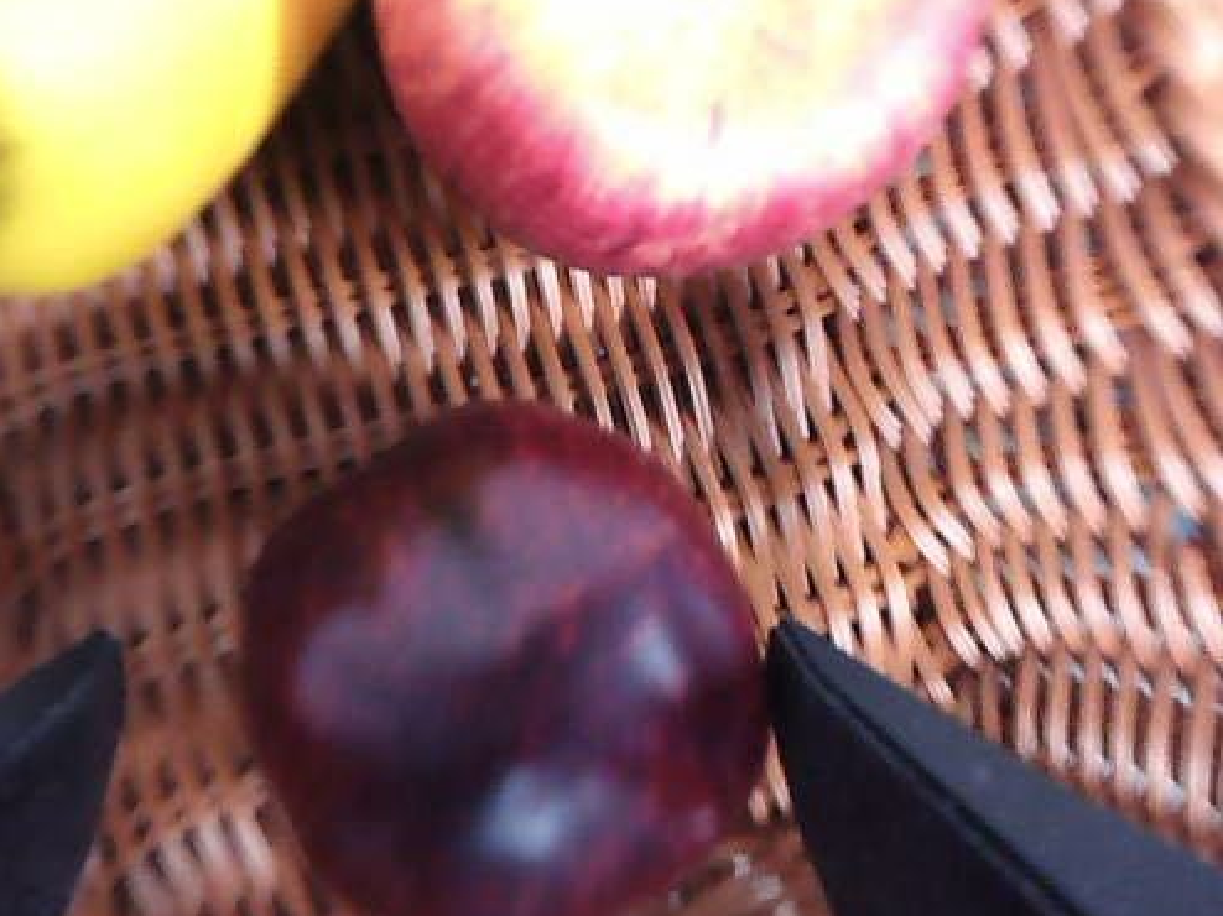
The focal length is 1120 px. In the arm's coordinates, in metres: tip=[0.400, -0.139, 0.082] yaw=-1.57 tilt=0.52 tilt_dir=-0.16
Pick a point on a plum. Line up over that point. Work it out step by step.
Plum: at (506, 679)
Spot straight below the gripper: (458, 657)
Offset right in the image: about 0.003 m
Offset up in the image: about -0.001 m
Image right, in the arm's axes = (cos(yaw), sin(yaw)) = (cos(-1.57), sin(-1.57)) = (0.001, -1.000)
Image up, in the arm's axes = (-sin(yaw), cos(yaw)) = (1.000, 0.001)
Move = offset right * image right + offset up * image up = 0.003 * (0.001, -1.000) + (-0.001) * (1.000, 0.001) = (-0.001, -0.003) m
Goal = tip + move = (0.400, -0.139) + (-0.001, -0.003) = (0.399, -0.142) m
Distance to move = sqrt((-0.001)^2 + (-0.003)^2) = 0.003 m
Lined up to begin with (within 0.02 m)? 0.003 < 0.02, so yes
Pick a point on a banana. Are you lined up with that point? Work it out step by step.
Banana: at (33, 68)
Spot straight below the gripper: (458, 657)
Offset right in the image: about -0.040 m
Offset up in the image: about 0.054 m
Image right, in the arm's axes = (cos(yaw), sin(yaw)) = (cos(-1.57), sin(-1.57)) = (0.001, -1.000)
Image up, in the arm's axes = (-sin(yaw), cos(yaw)) = (1.000, 0.001)
Move = offset right * image right + offset up * image up = -0.040 * (0.001, -1.000) + 0.054 * (1.000, 0.001) = (0.054, 0.040) m
Goal = tip + move = (0.400, -0.139) + (0.054, 0.040) = (0.454, -0.099) m
Distance to move = sqrt(0.054^2 + 0.040^2) = 0.067 m
Lined up (within 0.02 m)? 0.067 >= 0.02, so no
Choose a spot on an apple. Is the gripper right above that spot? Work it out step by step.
Apple: at (694, 18)
Spot straight below the gripper: (458, 657)
Offset right in the image: about 0.023 m
Offset up in the image: about 0.065 m
Image right, in the arm's axes = (cos(yaw), sin(yaw)) = (cos(-1.57), sin(-1.57)) = (0.001, -1.000)
Image up, in the arm's axes = (-sin(yaw), cos(yaw)) = (1.000, 0.001)
Move = offset right * image right + offset up * image up = 0.023 * (0.001, -1.000) + 0.065 * (1.000, 0.001) = (0.065, -0.023) m
Goal = tip + move = (0.400, -0.139) + (0.065, -0.023) = (0.465, -0.162) m
Distance to move = sqrt(0.065^2 + (-0.023)^2) = 0.069 m
Lined up (within 0.02 m)? 0.069 >= 0.02, so no
